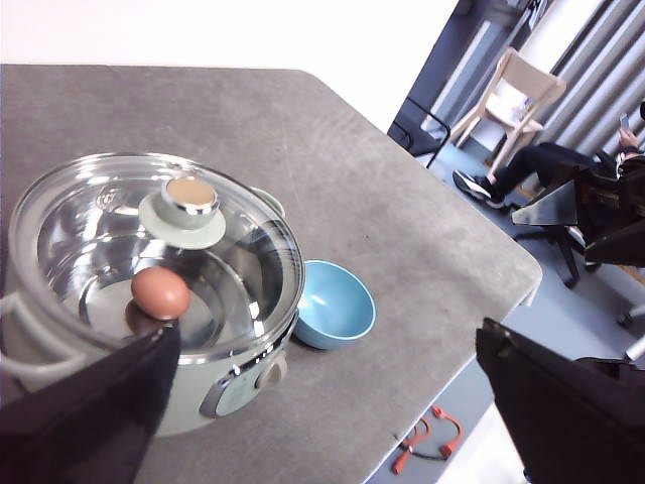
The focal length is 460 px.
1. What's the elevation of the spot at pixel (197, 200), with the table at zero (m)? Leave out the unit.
0.190
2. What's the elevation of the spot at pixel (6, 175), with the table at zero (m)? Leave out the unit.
0.000
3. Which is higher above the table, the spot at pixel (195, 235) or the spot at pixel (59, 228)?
spot at pixel (195, 235)
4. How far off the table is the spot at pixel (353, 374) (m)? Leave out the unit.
0.000
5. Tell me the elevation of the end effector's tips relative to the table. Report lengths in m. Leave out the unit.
0.325
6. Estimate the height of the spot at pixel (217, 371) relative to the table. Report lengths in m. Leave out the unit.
0.115
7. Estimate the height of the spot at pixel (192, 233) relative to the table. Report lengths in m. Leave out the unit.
0.167
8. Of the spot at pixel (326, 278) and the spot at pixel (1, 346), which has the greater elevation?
spot at pixel (1, 346)
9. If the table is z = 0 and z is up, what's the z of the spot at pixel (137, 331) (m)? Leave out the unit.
0.041
